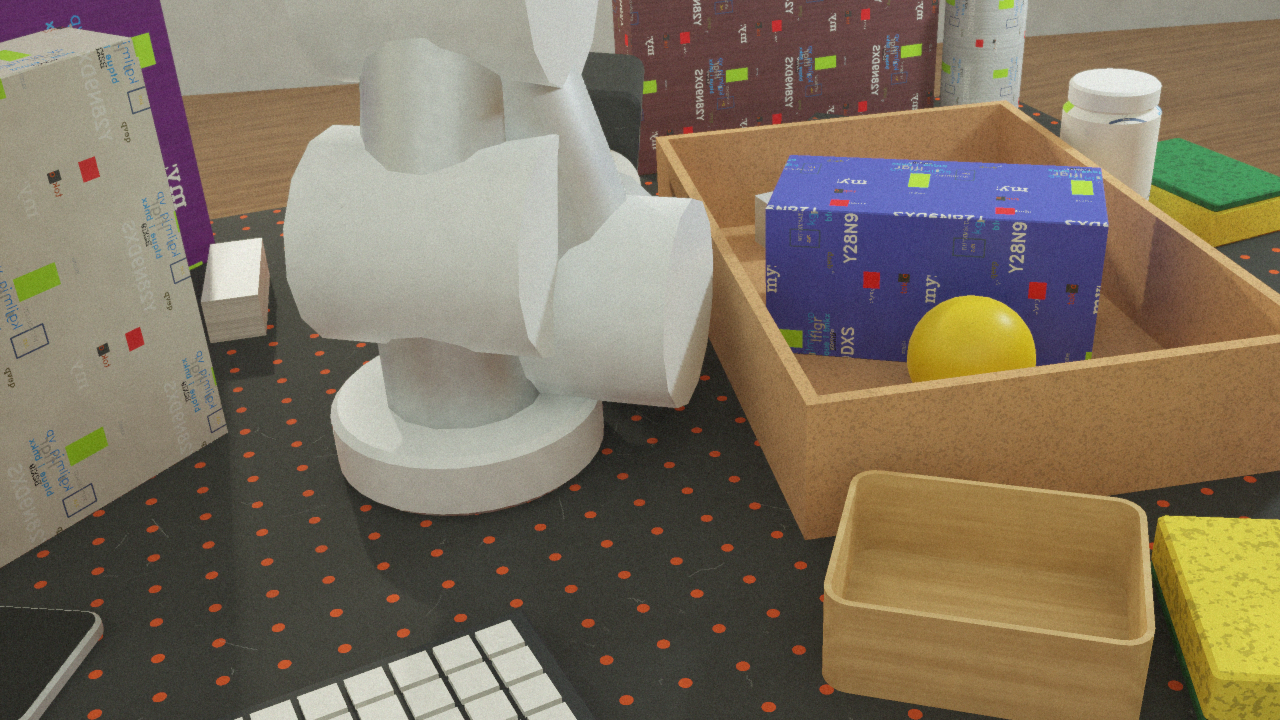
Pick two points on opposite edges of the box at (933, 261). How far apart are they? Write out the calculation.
Physical size: about 18.3 cm
Endpoints: (766, 255), (1102, 268)
Apparent size = sqrt((1102 - 766)^2 + (268 - 255)^2) = 336 px
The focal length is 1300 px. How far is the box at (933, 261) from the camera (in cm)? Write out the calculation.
Depth = focal length * physical size / apparent size = 1300 * 18.3 / 336 = 70.8 cm
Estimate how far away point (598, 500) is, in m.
0.659
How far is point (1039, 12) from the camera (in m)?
3.512
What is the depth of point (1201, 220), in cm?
88.0
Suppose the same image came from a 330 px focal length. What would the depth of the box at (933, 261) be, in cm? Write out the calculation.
Depth = focal length * physical size / apparent size = 330 * 18.3 / 336 = 18.0 cm
